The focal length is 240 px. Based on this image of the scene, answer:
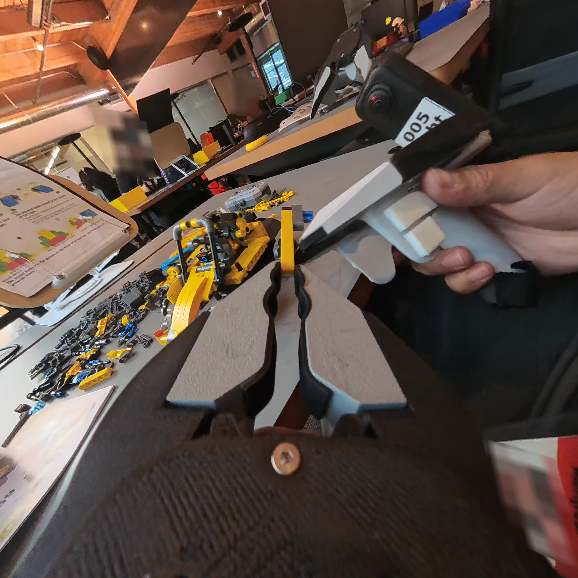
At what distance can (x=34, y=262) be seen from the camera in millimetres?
464

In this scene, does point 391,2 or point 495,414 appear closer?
point 495,414

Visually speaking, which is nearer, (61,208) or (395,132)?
(395,132)

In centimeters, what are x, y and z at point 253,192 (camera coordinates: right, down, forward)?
(-7.3, -20.1, 50.8)

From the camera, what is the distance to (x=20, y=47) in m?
4.269

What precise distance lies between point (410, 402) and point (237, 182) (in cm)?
276.0

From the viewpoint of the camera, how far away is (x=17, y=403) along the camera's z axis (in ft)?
1.032

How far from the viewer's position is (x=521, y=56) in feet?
2.127

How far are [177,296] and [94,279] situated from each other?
1.877ft

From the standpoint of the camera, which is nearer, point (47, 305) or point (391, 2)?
point (47, 305)

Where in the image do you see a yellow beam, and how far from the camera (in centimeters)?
(287, 237), 15.2 centimeters

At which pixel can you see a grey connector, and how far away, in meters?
(297, 215), 0.179 meters

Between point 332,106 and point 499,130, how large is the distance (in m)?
0.542

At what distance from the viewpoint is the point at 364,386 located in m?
0.068

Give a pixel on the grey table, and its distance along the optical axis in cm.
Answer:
[331, 184], 43.7 cm

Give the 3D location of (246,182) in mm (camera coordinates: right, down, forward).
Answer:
(-525, -1312, 2989)

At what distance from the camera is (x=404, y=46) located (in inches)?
30.25

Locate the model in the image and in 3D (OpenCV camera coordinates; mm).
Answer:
(219, 250), at (-67, -37, 232)

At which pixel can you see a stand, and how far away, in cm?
(47, 234), 50.6 cm

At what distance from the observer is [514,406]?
0.536ft

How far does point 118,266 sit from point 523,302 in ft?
2.691

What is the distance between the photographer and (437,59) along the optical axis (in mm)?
459
